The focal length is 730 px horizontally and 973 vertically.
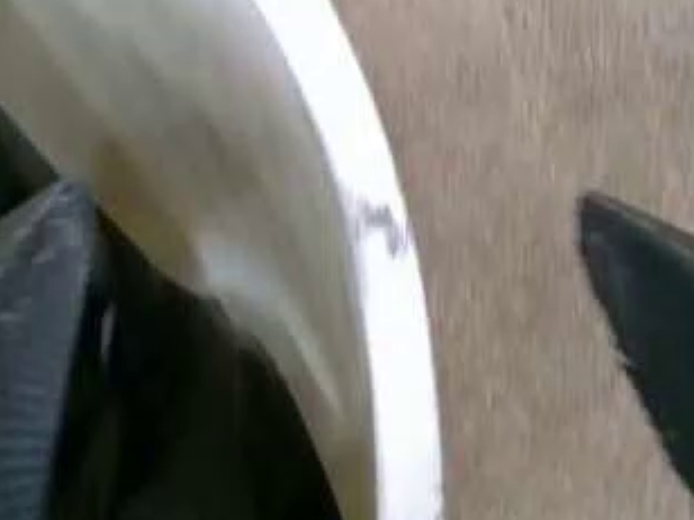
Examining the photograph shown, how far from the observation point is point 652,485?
36.9 cm

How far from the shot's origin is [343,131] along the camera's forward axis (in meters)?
0.14

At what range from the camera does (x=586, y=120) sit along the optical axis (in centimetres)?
40.5

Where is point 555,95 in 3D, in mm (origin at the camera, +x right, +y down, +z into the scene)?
(109, -67, 409)

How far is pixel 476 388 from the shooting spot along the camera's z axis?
38.3 cm

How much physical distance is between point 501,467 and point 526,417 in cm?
2.2

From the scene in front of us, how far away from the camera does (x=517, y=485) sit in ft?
1.23

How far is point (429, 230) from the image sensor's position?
0.40m

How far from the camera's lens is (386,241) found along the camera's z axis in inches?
5.31

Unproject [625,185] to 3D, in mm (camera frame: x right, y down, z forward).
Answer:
(140, -29, 397)

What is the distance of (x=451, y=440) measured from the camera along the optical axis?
0.38 m

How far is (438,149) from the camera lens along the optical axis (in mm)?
408

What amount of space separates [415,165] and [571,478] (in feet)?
0.46

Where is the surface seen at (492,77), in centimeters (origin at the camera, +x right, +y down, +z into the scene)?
(7.7, -7.5, 41.3)

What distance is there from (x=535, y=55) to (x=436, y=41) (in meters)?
0.05

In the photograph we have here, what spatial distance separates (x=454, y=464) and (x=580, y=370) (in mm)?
71
